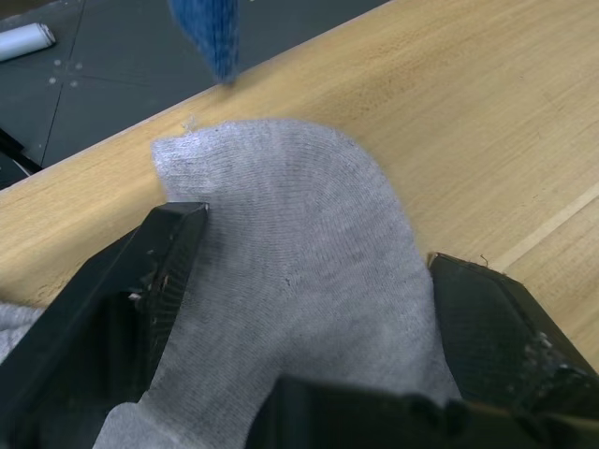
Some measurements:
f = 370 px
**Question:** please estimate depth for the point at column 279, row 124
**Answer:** I'd say 4 inches.

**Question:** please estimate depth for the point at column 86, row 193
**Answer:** I'd say 4 inches.

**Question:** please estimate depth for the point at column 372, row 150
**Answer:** I'd say 5 inches.

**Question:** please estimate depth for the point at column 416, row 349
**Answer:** I'd say 4 inches.

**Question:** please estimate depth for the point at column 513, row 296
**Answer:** I'd say 3 inches.

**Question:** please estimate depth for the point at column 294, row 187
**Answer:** I'd say 4 inches.

